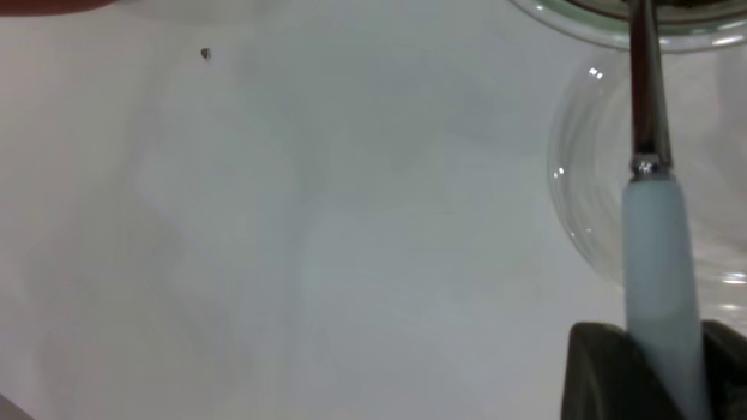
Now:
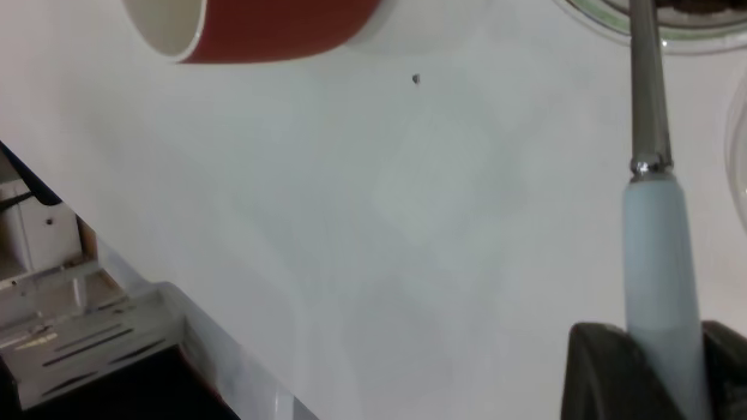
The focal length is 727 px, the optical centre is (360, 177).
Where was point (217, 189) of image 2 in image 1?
out of view
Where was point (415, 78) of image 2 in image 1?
[205, 52]
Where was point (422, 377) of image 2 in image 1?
[196, 385]
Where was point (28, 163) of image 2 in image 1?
out of view
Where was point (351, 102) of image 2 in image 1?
[120, 73]
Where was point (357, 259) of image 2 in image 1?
[119, 256]
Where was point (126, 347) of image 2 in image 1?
out of view
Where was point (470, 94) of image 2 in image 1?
[275, 76]
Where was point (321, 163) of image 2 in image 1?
[75, 143]
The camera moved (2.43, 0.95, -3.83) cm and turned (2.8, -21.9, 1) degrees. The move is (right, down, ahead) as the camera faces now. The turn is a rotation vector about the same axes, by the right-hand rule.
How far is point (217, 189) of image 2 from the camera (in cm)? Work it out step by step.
In image 1: out of view, so can't triangulate
Estimated depth: about 47.8 cm
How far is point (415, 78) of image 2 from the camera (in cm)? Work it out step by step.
In image 1: (205, 52)
Lens distortion: small
Without the rotation = (205, 52) rotated by (-2.8, 21.9, -1) degrees = (485, 90)
Disparity in x = 485 - 415 = 70 px
Pixels from centre = 485 - 360 = 125 px
Depth = (focal length * move right - pixels from centre * move ahead) / disparity = (727 * 2.43 - 125 * (-3.83)) / 70 = (1766.61 - (-478.75)) / 70 = 2245.36 / 70 = 32.1 cm
